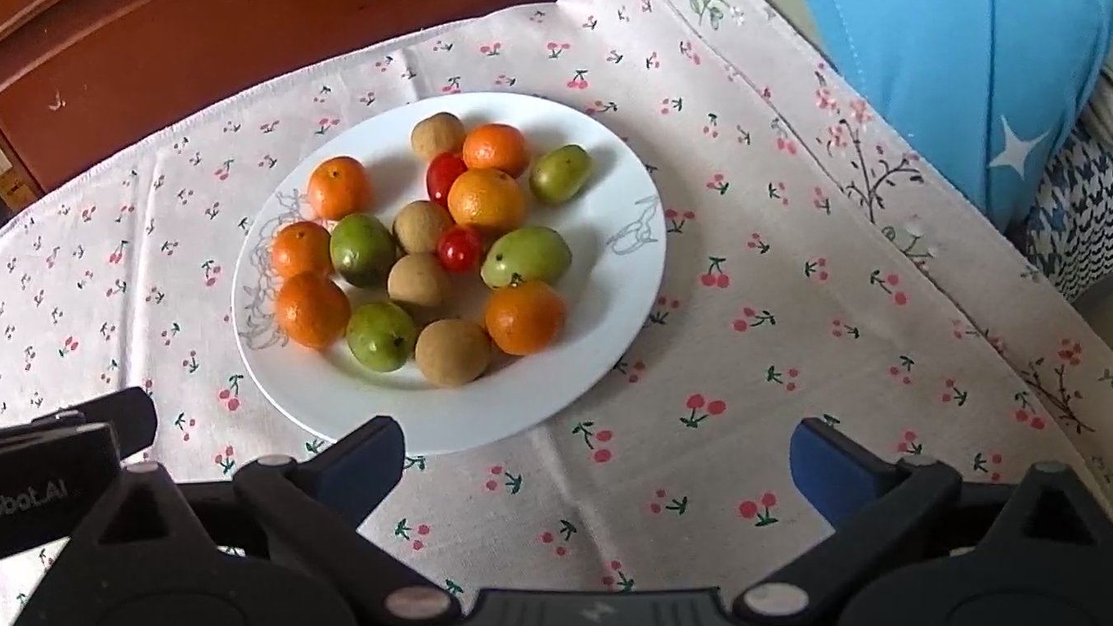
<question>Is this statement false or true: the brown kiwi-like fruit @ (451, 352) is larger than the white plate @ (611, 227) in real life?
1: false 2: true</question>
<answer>1: false</answer>
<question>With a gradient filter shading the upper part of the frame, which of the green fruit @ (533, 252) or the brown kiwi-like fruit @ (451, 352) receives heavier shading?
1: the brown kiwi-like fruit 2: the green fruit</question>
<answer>2: the green fruit</answer>
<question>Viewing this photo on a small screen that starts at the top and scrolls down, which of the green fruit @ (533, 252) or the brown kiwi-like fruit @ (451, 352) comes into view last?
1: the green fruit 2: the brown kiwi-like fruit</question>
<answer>2: the brown kiwi-like fruit</answer>
